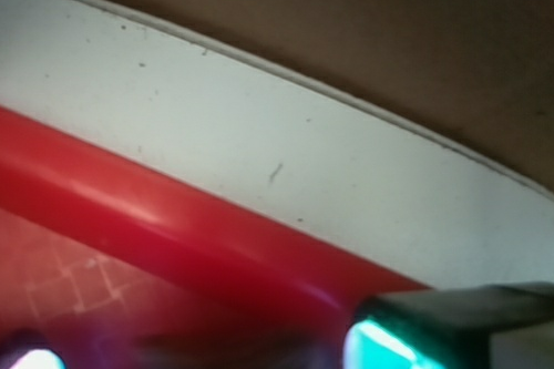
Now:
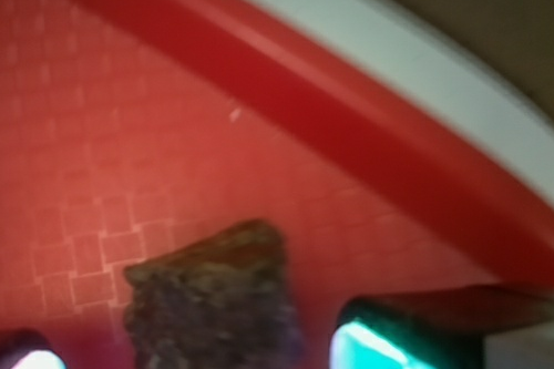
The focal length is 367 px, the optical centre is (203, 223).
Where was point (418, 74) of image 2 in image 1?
[316, 138]
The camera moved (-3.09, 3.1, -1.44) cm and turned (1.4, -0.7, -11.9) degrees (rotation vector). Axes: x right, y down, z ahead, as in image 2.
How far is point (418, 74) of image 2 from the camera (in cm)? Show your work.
In image 1: (316, 138)
Lens distortion: too large to triangulate
Estimated depth ≈ 10.3 cm
